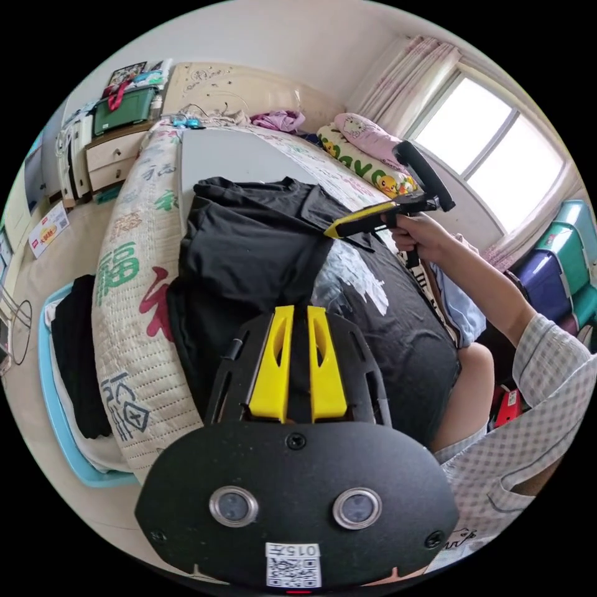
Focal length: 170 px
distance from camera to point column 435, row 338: 36 centimeters
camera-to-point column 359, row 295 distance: 32 centimeters
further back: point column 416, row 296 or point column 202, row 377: Point column 416, row 296
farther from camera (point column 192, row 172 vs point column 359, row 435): Point column 192, row 172
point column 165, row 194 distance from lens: 30 centimeters
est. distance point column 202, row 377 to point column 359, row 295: 28 centimeters
